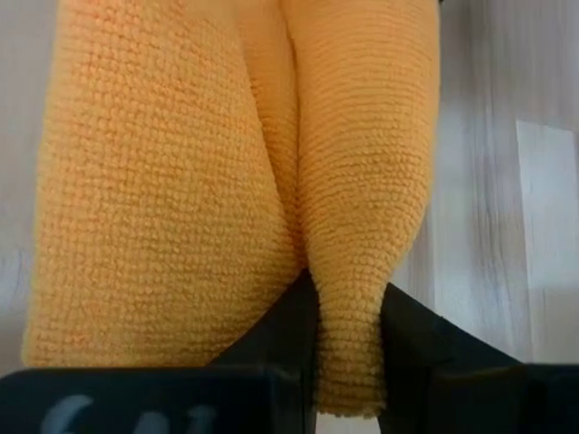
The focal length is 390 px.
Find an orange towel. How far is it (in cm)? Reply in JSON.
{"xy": [241, 110], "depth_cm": 9.5}
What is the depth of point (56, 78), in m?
0.08
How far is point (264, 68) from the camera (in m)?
0.10
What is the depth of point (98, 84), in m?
0.08
